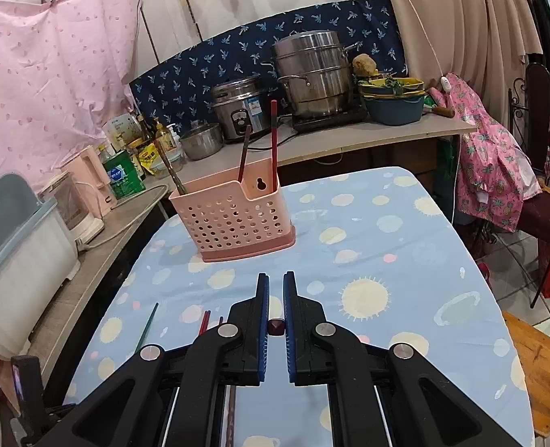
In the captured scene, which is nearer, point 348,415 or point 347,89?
point 348,415

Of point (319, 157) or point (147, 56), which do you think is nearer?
point (319, 157)

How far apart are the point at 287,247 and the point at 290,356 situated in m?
0.369

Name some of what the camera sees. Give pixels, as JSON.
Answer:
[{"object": "dark chopstick", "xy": [276, 327]}]

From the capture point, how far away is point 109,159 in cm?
75.8

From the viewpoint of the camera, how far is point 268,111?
97.7 centimetres

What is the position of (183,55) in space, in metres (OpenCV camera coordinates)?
(-0.463, -0.845, 0.995)

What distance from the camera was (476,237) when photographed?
0.945 m

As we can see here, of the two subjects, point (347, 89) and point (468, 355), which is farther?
point (347, 89)

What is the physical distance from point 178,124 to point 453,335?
145.4cm

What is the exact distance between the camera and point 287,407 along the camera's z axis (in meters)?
0.216

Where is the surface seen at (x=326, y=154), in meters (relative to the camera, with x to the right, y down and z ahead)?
(0.147, -0.197, 0.687)

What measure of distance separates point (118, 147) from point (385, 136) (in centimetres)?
118.9

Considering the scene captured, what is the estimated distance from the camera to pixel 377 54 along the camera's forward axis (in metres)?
0.888

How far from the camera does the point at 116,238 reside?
1.803 ft

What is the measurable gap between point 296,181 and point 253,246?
16.54 inches

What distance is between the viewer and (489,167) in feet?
2.067

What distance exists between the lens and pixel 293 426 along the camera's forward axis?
195mm
